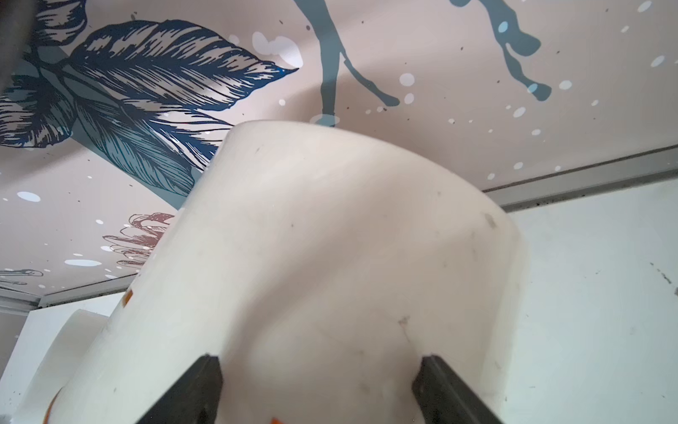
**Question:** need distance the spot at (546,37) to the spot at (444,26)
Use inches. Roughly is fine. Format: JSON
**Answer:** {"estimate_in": 3}

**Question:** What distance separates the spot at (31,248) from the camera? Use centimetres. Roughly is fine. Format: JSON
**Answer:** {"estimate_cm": 45}

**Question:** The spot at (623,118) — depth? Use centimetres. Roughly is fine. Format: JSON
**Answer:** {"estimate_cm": 31}

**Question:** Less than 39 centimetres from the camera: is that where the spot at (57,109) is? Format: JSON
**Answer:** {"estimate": true}

